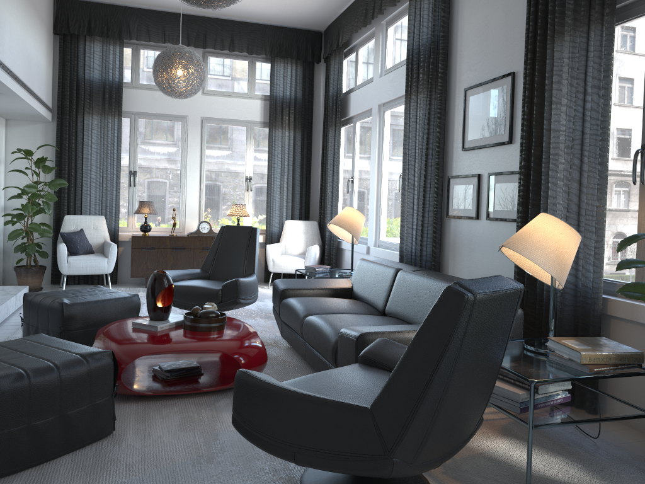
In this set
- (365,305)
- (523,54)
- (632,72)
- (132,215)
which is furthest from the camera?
(132,215)

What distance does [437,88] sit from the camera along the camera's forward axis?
176 inches

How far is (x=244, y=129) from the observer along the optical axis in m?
7.20

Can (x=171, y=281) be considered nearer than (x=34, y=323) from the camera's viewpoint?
Yes

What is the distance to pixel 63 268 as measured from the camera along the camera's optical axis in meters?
5.83

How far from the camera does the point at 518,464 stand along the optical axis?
2264mm

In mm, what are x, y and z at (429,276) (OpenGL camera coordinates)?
(636, -336, -3306)

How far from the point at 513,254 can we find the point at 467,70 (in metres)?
1.99

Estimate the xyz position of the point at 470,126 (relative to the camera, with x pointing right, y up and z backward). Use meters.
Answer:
(1.08, 0.68, -4.09)

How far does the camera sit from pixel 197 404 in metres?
2.80

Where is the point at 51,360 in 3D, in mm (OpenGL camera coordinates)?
(-1078, -561, -2220)

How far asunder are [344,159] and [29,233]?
3627 mm

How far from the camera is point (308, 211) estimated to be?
290 inches

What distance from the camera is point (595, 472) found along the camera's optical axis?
221cm

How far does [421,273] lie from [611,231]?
1.07 meters

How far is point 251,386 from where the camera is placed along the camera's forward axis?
73.1 inches

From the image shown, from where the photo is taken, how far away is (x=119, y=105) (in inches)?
260

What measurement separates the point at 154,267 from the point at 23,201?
5.57 ft

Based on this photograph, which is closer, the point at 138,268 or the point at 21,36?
the point at 21,36

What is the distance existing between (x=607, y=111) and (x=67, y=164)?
5.70 meters

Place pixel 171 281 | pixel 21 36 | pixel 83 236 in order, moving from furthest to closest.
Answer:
pixel 83 236 → pixel 21 36 → pixel 171 281

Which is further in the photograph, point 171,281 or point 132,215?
point 132,215

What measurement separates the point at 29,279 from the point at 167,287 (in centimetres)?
343
